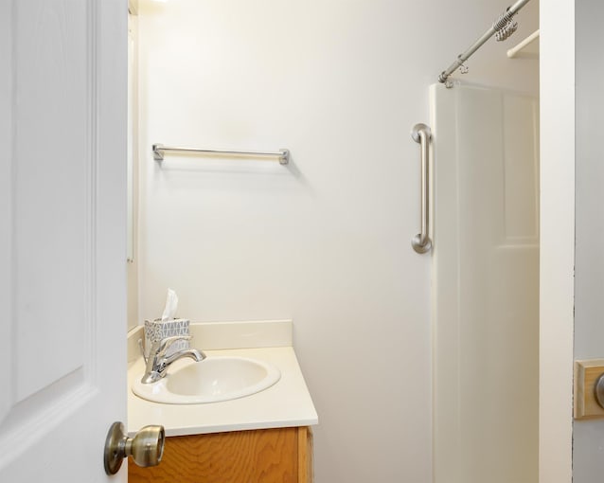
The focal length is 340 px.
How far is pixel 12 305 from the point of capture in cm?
28

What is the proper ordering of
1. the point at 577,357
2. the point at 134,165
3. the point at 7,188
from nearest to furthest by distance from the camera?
the point at 7,188
the point at 577,357
the point at 134,165

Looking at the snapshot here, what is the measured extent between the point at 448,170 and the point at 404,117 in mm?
292

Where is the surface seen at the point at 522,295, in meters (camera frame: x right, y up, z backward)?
(0.97, -0.23, -1.49)

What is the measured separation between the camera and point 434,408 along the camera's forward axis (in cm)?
144

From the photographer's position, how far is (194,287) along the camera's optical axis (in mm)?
1304

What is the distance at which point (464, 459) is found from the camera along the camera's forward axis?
4.68ft

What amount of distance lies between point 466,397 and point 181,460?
1.18 metres

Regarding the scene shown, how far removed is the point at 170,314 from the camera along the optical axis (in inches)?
46.4

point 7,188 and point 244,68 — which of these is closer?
point 7,188

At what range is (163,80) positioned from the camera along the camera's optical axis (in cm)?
129

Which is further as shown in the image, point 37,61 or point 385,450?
point 385,450

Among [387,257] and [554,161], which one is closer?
[554,161]

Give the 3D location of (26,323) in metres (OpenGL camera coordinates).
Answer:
(-0.24, -0.07, -0.29)

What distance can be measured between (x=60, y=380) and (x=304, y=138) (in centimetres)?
120

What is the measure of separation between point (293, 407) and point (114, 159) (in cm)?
70

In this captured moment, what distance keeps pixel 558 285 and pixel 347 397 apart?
901mm

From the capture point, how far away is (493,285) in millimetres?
1470

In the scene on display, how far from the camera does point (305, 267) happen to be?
4.52 ft

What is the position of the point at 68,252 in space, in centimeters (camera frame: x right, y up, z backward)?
(-25, -1, -36)

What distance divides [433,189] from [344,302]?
609 millimetres

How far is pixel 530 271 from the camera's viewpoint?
150cm

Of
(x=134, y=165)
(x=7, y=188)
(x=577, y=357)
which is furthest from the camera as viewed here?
(x=134, y=165)
